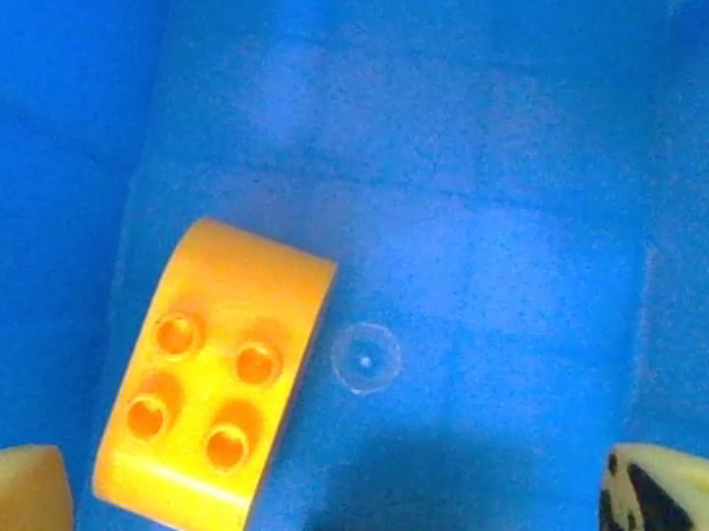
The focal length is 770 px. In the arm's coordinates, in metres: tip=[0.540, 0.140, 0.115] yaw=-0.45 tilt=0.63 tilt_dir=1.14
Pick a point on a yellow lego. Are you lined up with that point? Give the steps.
Yellow lego: pixel (194, 428)
Going straight down, the gripper lands at: (339, 411)
Gap right in the image ≈ -0.027 m
Gap up in the image ≈ 0.001 m
Image right, in the arm's axes = (cos(yaw), sin(yaw)) = (cos(-0.45), sin(-0.45)) = (0.900, -0.435)
Image up, in the arm's axes = (-sin(yaw), cos(yaw)) = (0.435, 0.900)
Move = gap right · image right + gap up · image up = -0.027 · (0.900, -0.435) + 0.001 · (0.435, 0.900) = (-0.024, 0.013) m
Target = tip + move = (0.540, 0.140) + (-0.024, 0.013) = (0.516, 0.153) m
Distance to move = √((-0.024)² + 0.013²) = 0.027 m
Lined up (within 0.02 m)? 0.027 ≥ 0.02, so no
